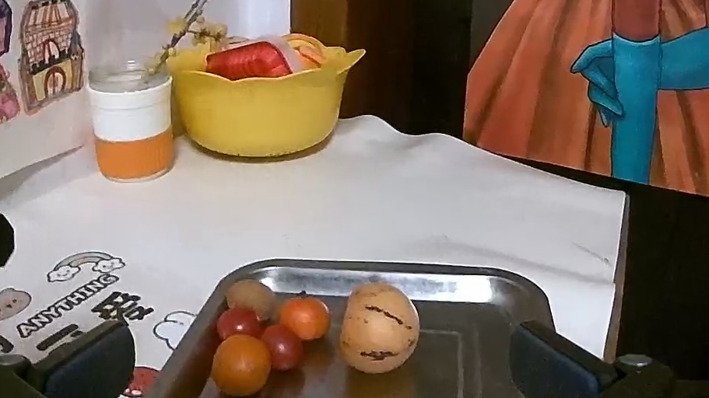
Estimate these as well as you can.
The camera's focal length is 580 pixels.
If the orange-and-white cup started tipping sideways toward the pale streaked melon-like fruit at [380, 326], which side of the orange-and-white cup, right or left as the camera sees it, would need a brace?
Answer: Right
A curtain is raised over the photo from its bottom edge. Which of the orange-and-white cup or the brownish fruit at [250, 297] gets covered first?
Answer: The brownish fruit
Suppose the orange-and-white cup gets packed so it sits right over the brownish fruit at [250, 297]. In the photo, does the orange-and-white cup move left or right?
Answer: Right
Is `depth(the pale streaked melon-like fruit at [380, 326]) - depth(the orange-and-white cup)` negative or positive?
Answer: Negative
Using a depth slice that isolates whichever of the orange-and-white cup and the orange tomato at [240, 365] is nearer, would the slice exclude the orange tomato at [240, 365]?
Answer: No
